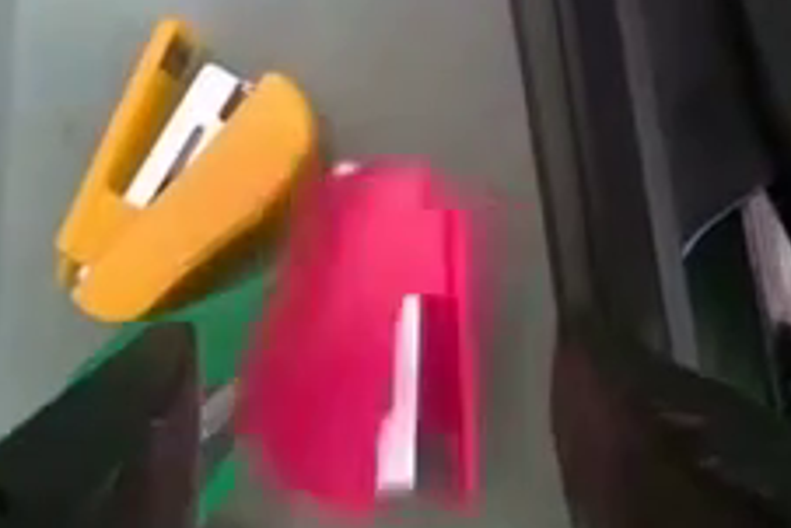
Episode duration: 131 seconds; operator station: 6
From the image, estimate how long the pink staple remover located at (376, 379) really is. 4.0 cm.
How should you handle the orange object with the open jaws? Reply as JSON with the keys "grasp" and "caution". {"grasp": "close gently on the outer sides of its body", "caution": "keep clear of the open jaws and avoid squeezing them shut"}
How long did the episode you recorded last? The episode lasted 131 seconds.
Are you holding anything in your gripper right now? No, your fingers are open and don't appear to be holding anything.
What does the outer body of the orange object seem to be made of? Its outer body seems to be made of plastic.
